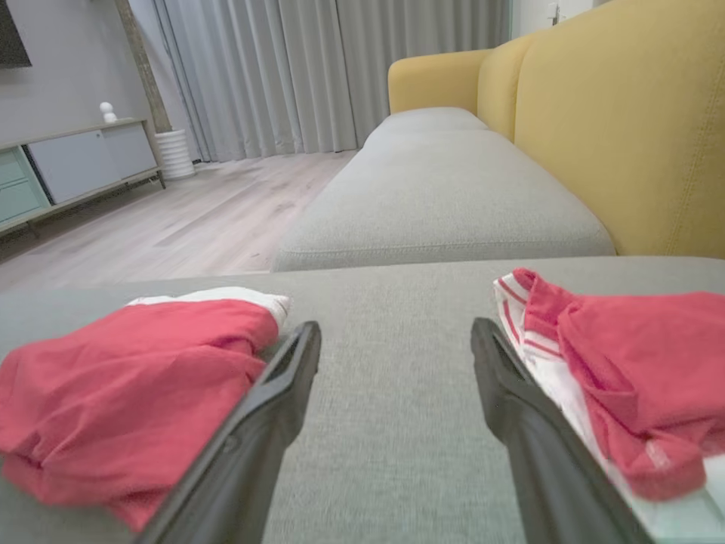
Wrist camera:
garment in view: Y
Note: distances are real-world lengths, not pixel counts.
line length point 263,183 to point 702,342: 274 cm
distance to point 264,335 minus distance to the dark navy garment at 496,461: dark navy garment not visible
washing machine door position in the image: no washing machine door in view
